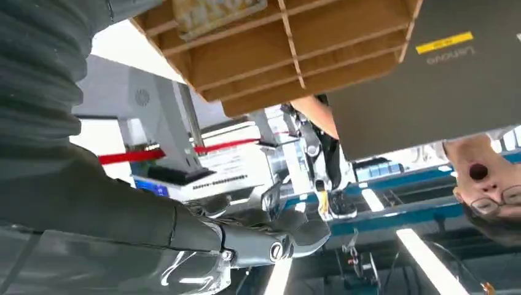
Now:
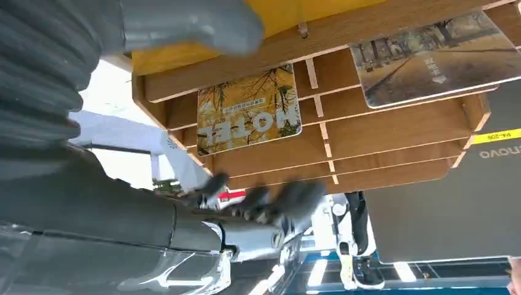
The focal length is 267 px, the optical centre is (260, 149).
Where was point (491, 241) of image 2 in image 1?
[432, 131]
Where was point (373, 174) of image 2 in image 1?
[334, 75]
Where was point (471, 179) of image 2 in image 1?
[419, 82]
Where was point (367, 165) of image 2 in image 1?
[327, 62]
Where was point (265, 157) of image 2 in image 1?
[237, 62]
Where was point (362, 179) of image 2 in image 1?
[325, 80]
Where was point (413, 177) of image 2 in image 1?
[367, 73]
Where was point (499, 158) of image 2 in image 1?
[443, 62]
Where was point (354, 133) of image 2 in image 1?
[314, 31]
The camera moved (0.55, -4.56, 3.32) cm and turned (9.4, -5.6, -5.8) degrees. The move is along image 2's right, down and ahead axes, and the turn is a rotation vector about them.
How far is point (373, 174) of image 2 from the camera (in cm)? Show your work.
Match in image 1: (334, 75)
Lens distortion: small
Corrected for the turn = (334, 75) rotated by (-9.4, 5.6, 5.8) degrees = (365, 128)
Parallax in y = 128 - 174 = -46 px
Pixels from centre = 128 - 149 = -21 px
Depth = (focal length · move down - pixels from centre · move ahead) / parallax = (267 · (-4.56) - (-21) · 3.32) / (-46) = (-1217.52 - (-69.72)) / (-46) = -1147.8 / (-46) = 25.0 cm
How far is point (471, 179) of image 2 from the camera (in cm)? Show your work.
Match in image 1: (419, 82)
Lens distortion: small
Corrected for the turn = (419, 82) rotated by (-9.4, 5.6, 5.8) degrees = (456, 142)
Parallax in y = 142 - 179 = -37 px
Pixels from centre = 142 - 149 = -7 px
Depth = (focal length · move down - pixels from centre · move ahead) / parallax = (267 · (-4.56) - (-7) · 3.32) / (-37) = (-1217.52 - (-23.24)) / (-37) = -1194.28 / (-37) = 32.3 cm
